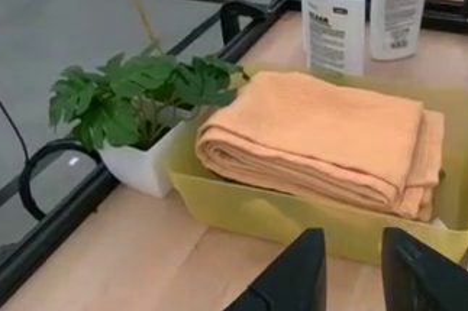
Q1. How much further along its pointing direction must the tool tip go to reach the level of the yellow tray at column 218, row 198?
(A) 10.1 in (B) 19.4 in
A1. A

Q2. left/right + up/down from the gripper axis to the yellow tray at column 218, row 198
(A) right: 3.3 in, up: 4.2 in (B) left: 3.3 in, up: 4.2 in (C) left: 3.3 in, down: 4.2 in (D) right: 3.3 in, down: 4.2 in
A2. C

